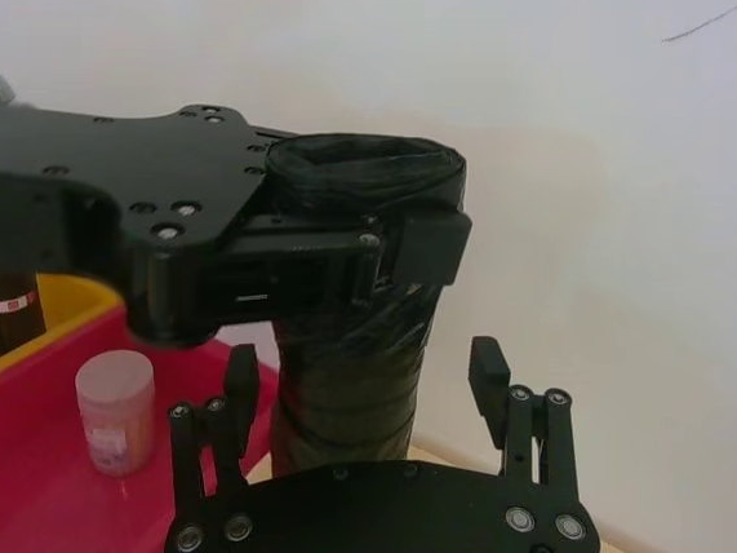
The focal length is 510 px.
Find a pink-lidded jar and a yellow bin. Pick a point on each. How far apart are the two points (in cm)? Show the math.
Pink-lidded jar: at (114, 384), depth ≈ 33.7 cm
Yellow bin: at (74, 301), depth ≈ 45.9 cm
Difference in the image plane ≈ 10.1 cm
Depth difference = 45.9 − 33.7 = 12.2 cm
Distance = √(difference in the image plane² + depth difference²) = √(10.1² + 12.2²) = 15.8 cm
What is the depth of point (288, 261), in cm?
11.8
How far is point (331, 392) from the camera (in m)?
0.147
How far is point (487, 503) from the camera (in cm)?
8.9
